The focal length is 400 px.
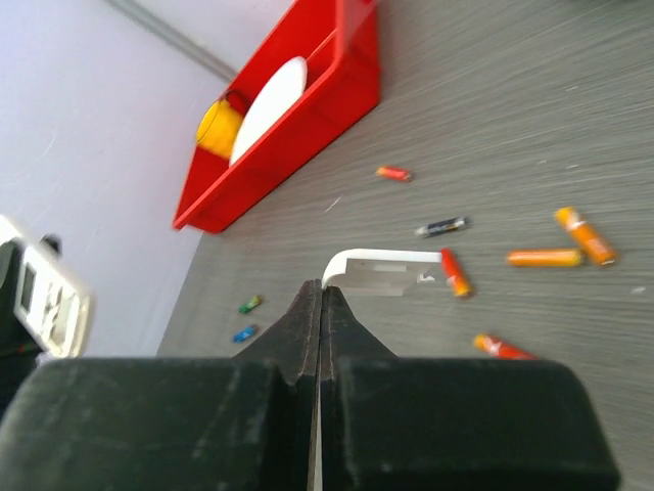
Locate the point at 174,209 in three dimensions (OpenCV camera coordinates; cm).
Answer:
(-31.3, -7.3, 81.0)

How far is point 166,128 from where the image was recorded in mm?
805

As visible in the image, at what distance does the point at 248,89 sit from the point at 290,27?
154mm

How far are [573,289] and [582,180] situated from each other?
0.232 ft

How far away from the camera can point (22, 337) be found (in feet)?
0.993

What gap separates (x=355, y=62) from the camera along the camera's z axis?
430 mm

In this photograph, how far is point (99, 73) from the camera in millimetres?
735

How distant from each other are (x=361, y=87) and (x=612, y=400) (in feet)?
1.201

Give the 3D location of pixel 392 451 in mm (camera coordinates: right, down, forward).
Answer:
(5, 16, 30)

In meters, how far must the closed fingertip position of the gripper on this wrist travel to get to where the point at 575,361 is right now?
0.155

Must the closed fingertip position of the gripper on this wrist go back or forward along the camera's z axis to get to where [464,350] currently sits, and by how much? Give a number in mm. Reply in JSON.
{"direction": "forward", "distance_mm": 115}

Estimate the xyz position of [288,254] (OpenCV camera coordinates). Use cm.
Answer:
(-4.9, 1.1, 49.5)

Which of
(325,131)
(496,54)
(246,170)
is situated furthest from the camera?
(246,170)

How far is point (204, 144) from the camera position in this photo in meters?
0.726

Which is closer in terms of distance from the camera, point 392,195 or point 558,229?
point 558,229

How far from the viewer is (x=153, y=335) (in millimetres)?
780

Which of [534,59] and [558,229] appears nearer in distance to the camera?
[558,229]

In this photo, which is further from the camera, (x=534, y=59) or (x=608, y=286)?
(x=534, y=59)

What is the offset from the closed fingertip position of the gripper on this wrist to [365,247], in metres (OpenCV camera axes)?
(0.038, -0.016, 0.237)

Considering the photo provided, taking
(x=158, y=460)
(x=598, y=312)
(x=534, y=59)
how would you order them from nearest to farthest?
(x=158, y=460) → (x=598, y=312) → (x=534, y=59)

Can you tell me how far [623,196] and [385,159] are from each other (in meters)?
0.227

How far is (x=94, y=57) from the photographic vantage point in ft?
2.398

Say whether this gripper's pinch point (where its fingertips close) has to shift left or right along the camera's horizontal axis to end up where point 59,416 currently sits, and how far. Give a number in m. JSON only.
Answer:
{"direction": "left", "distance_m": 0.019}

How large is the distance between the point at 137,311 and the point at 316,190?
1.575ft

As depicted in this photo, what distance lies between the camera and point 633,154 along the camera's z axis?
229mm

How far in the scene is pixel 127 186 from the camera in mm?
759

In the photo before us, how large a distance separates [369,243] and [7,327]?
0.294 m
